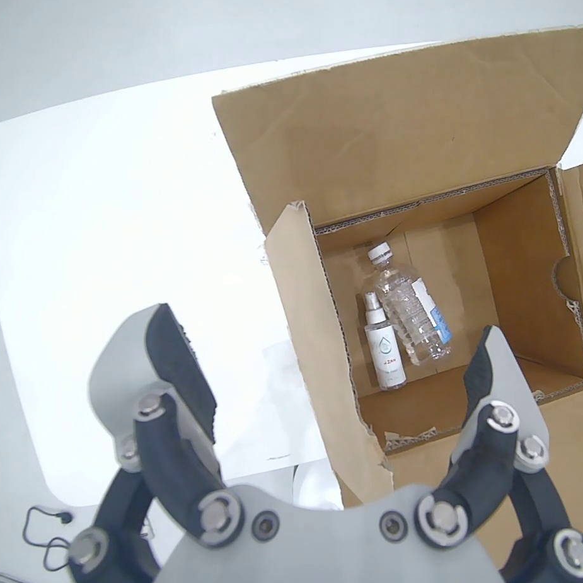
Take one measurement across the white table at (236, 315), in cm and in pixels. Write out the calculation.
Real span ≈ 59.2 cm
Edges: (194, 75), (264, 471)
Apparent span = sqrt((264 - 194)^2 + (471 - 75)^2) = 402 px
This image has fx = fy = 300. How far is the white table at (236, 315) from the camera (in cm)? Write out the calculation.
Distance = focal length * real span / apparent span = 300 * 59.2 / 402 = 44.2 cm
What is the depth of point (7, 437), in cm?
97.3
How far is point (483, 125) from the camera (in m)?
0.24
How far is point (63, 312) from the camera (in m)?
0.42
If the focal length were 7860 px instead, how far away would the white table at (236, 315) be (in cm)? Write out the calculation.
Distance = focal length * real span / apparent span = 7860 * 59.2 / 402 = 1157.5 cm
